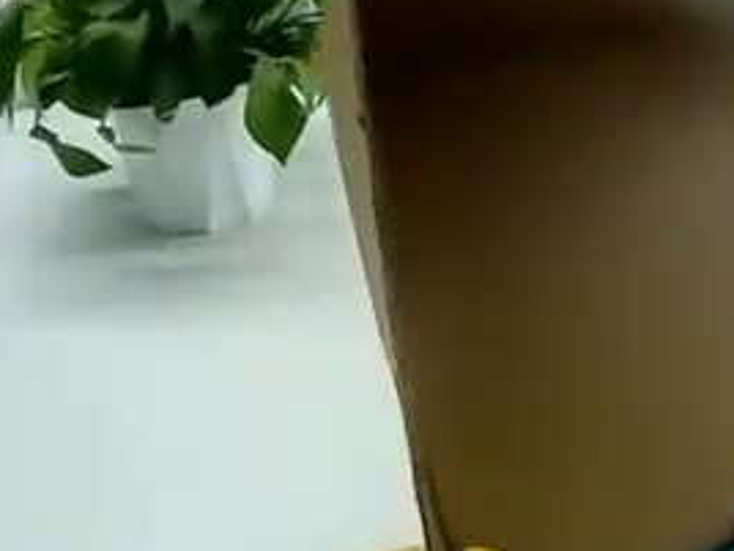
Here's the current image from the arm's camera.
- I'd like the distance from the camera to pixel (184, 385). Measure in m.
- 0.349 metres
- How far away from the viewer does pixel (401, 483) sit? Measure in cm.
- 27.8 centimetres
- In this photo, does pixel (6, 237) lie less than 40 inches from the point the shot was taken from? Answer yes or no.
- yes
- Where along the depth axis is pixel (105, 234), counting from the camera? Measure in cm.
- 52.3 centimetres
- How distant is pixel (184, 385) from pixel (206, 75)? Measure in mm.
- 218 millimetres
